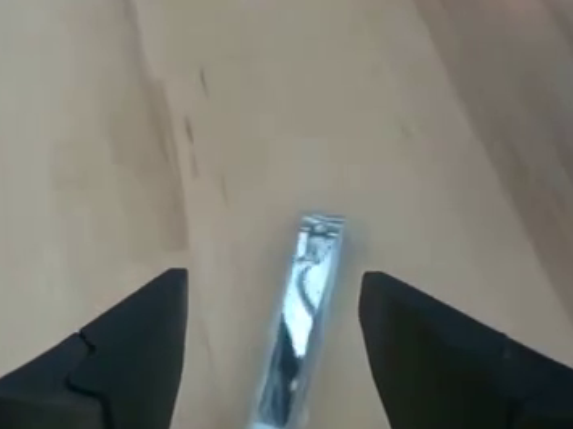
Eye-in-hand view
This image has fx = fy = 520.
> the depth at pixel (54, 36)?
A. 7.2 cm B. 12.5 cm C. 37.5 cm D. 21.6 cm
D
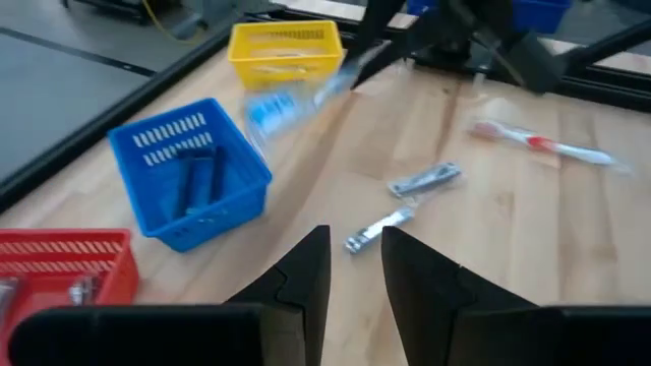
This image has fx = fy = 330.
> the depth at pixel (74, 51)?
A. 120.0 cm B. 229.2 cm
B
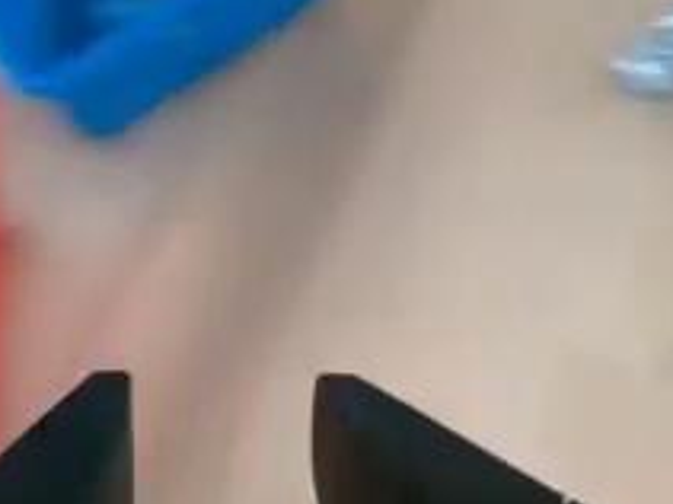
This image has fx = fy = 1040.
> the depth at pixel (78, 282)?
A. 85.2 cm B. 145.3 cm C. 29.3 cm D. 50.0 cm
C
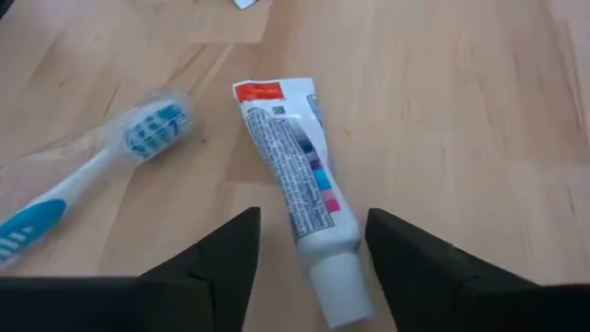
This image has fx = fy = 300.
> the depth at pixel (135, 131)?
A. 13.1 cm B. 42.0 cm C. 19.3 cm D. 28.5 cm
A
